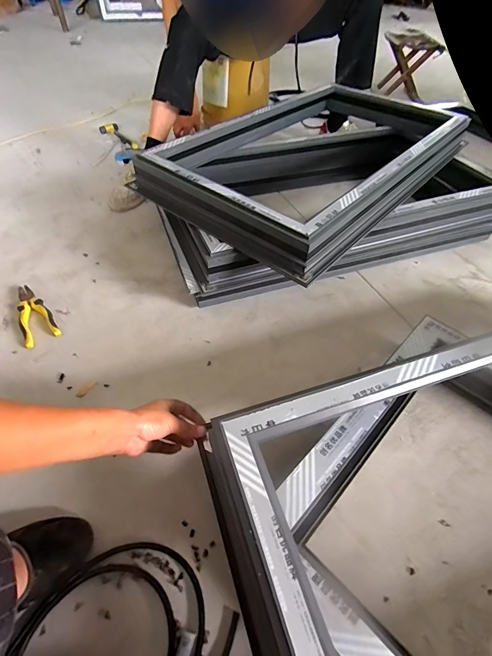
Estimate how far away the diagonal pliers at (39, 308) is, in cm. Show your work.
Edges: (20, 285), (60, 336)
Real span across the view ≈ 14.8 cm
Apparent span = √((60 − 20)² + (336 − 285)²) = 65 px
Focal length ≈ 340 px
Distance = focal length × real span / apparent span = 340 × 14.8 / 65 = 77.4 cm
